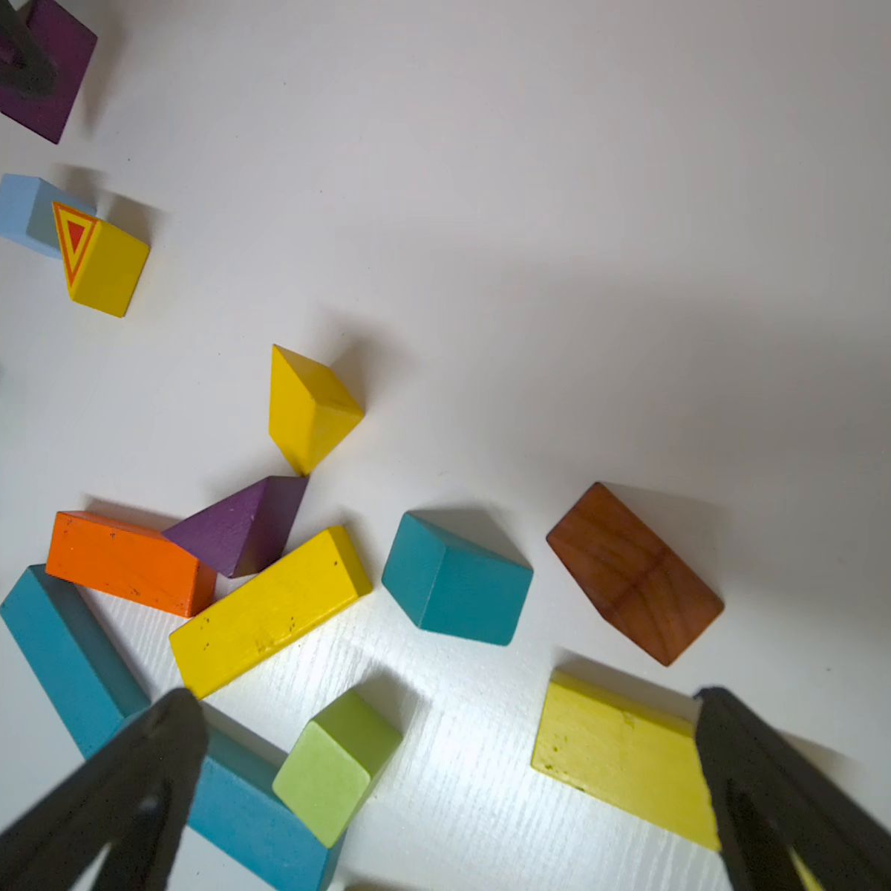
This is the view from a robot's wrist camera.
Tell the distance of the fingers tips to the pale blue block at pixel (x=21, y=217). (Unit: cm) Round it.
Approx. 31 cm.

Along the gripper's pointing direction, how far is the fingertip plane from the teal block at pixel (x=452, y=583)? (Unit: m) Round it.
Approx. 0.07 m.

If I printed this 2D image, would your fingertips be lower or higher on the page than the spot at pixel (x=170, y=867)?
Higher.

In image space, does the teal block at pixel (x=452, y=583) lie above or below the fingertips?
Above.

